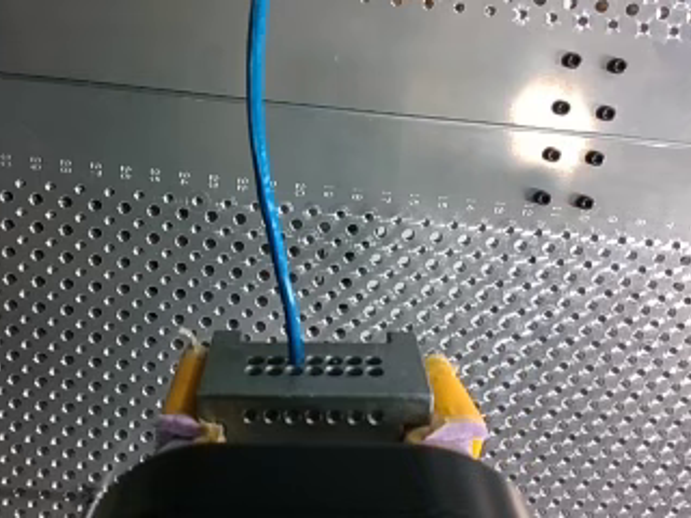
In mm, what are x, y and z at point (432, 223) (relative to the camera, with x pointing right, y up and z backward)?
(61, 25, -462)

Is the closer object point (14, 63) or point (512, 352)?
point (14, 63)

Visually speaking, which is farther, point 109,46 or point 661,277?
point 661,277

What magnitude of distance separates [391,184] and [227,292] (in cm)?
14.0

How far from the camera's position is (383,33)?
0.424 metres

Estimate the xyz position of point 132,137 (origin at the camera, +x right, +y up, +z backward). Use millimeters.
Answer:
(-142, 82, -431)

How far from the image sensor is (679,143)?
45.7cm

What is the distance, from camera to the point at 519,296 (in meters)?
0.481

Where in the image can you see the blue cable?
(268, 195)

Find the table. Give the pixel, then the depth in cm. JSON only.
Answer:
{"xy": [9, 324], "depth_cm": 46.2}

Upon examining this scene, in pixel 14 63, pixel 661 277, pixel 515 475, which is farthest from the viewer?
pixel 515 475

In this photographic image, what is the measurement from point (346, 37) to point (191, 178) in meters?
0.138

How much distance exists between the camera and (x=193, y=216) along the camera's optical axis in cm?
44.9

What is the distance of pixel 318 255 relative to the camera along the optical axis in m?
0.466

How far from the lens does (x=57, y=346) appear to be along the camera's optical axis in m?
0.472

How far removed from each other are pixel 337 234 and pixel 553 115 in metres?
0.164

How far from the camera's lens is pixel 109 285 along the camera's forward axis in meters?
0.459

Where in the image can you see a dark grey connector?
(312,378)

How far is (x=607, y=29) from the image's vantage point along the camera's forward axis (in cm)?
43.3

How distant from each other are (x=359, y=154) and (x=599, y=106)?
0.528 feet
